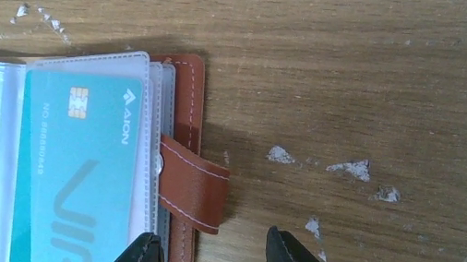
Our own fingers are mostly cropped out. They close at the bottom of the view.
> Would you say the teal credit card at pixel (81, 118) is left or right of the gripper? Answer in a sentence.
The teal credit card at pixel (81, 118) lies to the gripper's left.
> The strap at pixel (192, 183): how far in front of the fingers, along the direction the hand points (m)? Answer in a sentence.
Measured along the approach axis, the fingertips are short of the strap at pixel (192, 183) by 0.026 m.
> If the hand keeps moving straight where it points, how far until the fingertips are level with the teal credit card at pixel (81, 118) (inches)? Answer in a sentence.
In the pointing direction, the distance still to close between the jaws and the teal credit card at pixel (81, 118) is 1.8 in.
